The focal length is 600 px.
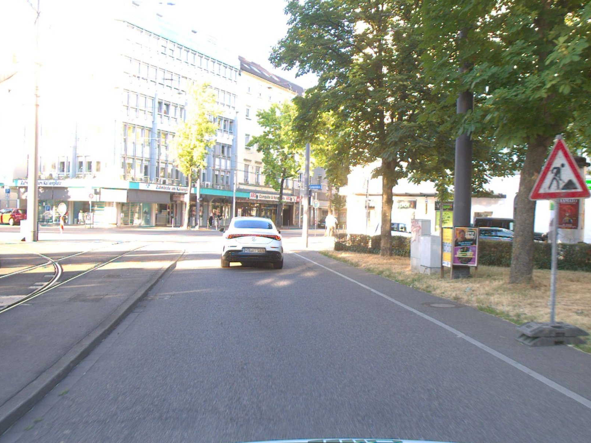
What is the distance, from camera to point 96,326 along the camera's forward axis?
7.99 meters

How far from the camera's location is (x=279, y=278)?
48.2 feet

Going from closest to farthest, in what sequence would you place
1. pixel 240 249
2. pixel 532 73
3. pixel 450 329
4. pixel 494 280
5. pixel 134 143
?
1. pixel 450 329
2. pixel 532 73
3. pixel 494 280
4. pixel 240 249
5. pixel 134 143

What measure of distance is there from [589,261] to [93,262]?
14.2m

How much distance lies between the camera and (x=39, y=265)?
16.4 metres

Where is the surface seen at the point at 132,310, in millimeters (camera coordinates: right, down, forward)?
(-2640, 1375, 9843)

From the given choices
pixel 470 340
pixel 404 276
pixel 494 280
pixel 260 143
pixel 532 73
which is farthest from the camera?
pixel 260 143

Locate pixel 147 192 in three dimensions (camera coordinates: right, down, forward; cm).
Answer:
(-1372, -255, 5594)

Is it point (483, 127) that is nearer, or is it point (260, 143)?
point (483, 127)

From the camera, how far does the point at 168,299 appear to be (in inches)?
431

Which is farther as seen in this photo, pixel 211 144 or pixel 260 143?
pixel 260 143

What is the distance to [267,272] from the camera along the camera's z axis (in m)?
16.2

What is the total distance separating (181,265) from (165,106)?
50.3m

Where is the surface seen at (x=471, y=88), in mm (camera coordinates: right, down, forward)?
(3800, -2745, 12739)

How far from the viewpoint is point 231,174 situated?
72.2 metres

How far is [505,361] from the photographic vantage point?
6338 millimetres

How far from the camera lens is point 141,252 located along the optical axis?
22.2 m

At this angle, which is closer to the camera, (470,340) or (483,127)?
(470,340)

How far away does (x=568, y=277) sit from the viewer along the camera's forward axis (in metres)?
13.3

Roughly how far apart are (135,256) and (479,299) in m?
13.0

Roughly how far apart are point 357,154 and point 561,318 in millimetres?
13737

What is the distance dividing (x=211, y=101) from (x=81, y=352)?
5291cm

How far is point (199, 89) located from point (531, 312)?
52.7 m
